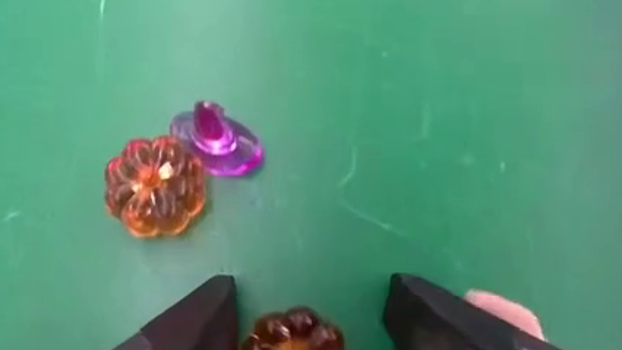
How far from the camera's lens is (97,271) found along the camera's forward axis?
3.81 inches

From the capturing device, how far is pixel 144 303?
9.6 cm

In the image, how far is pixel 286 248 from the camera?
101mm

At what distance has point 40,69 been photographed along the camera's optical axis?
4.20 inches

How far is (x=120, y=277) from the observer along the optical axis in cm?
9.7

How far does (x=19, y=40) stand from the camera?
0.354 feet

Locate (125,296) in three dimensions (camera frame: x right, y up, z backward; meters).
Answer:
(-0.040, -0.026, -0.096)

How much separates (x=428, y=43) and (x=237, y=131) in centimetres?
4.9

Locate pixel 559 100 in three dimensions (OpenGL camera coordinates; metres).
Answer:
(0.056, 0.017, -0.113)

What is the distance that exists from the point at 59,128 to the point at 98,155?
1.2 cm

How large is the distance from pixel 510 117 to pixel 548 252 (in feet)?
0.101

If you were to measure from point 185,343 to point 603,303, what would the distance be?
8.7 cm

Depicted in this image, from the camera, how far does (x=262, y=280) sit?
10.0 cm

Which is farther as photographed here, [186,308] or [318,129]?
[318,129]

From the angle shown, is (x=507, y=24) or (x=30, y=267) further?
(x=507, y=24)

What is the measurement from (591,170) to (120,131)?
0.105m

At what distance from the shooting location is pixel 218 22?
0.113 metres

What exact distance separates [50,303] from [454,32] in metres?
0.109

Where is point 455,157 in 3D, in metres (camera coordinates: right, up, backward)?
(0.032, 0.004, -0.109)

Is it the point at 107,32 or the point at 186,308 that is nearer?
the point at 186,308

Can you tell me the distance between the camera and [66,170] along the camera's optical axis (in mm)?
101
